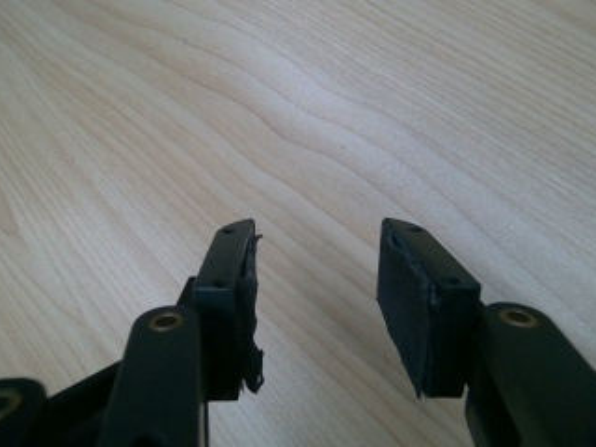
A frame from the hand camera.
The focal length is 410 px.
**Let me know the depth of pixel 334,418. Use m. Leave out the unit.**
0.134

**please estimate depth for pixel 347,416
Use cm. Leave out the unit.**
13.3

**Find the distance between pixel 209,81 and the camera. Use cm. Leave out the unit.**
17.7

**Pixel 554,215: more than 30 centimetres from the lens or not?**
nope

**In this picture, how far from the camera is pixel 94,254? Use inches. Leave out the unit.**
6.3

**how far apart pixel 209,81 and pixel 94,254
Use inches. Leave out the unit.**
3.5

